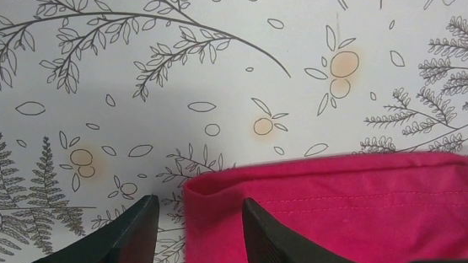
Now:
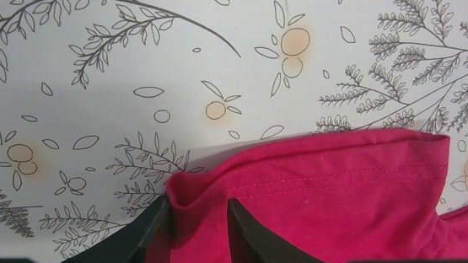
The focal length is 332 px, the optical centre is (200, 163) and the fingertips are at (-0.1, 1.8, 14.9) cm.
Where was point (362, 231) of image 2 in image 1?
[402, 254]
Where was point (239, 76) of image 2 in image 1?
[288, 95]
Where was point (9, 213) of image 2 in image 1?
[66, 212]
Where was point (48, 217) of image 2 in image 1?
[100, 218]
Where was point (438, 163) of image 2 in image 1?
out of view
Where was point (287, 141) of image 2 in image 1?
[330, 159]
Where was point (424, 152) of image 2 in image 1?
out of view
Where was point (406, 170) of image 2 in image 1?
[451, 195]
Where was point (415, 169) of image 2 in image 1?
[461, 194]
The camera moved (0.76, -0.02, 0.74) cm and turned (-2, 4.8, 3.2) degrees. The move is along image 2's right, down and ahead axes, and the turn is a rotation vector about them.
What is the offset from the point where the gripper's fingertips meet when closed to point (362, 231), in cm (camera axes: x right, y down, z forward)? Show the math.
In image 1: (402, 254)
Lens distortion: small
With the camera's turn undone = (402, 254) rotated by (2, -4.8, -3.2) degrees = (368, 228)
Shift in x = 368 - 362 = 6 px, too small to triangulate
Depth: about 18.3 cm
Right of the camera = (x - centre x) * depth / focal length = (362 - 200) * 18.3 / 332 = 8.9 cm
Down from the camera = (y - centre y) * depth / focal length = (231 - 163) * 18.3 / 332 = 3.7 cm
From the fingertips = (right, down, depth) - fingertips = (8.9, 3.7, 18.3) - (-0.1, 1.8, 14.9) = (9.0, 1.9, 3.4) cm
If I closed now, would that point be between the fingertips? no
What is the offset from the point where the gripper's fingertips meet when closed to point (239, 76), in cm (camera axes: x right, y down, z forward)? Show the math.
In image 1: (288, 95)
Lens distortion: small
With the camera's turn undone = (288, 95) rotated by (2, -4.8, -3.2) degrees = (255, 80)
Shift in x = 255 - 239 = 16 px
Pixels from centre = 255 - 200 = 55 px
Depth = (focal length * move right - pixels from centre * move ahead) / shift = (332 * 0.76 - 55 * 0.74) / 16 = (252.32 - 40.7) / 16 = 211.62 / 16 = 13.2 cm
Right of the camera = (x - centre x) * depth / focal length = (239 - 200) * 13.2 / 332 = 1.6 cm
Down from the camera = (y - centre y) * depth / focal length = (76 - 163) * 13.2 / 332 = -3.5 cm
From the fingertips = (right, down, depth) - fingertips = (1.6, -3.5, 13.2) - (-0.1, 1.8, 14.9) = (1.7, -5.3, -1.7) cm
If I closed now, would that point be between the fingertips? no
